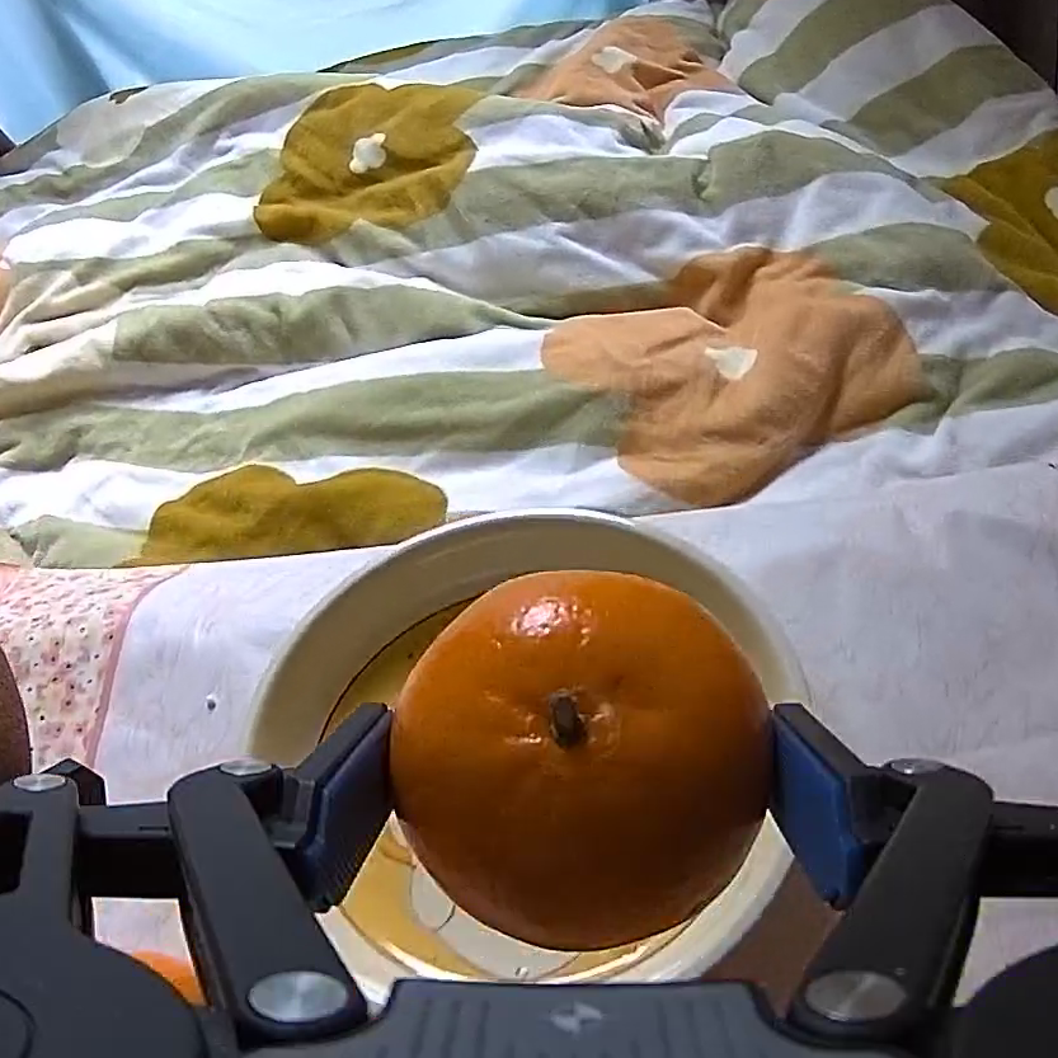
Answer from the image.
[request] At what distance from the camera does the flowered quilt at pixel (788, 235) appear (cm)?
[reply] 77.5 centimeters
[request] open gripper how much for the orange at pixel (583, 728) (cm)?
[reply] 5.1 centimeters
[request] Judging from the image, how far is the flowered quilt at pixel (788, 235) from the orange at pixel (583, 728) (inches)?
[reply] 28.7 inches
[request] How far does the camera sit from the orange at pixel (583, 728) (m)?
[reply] 0.117 meters
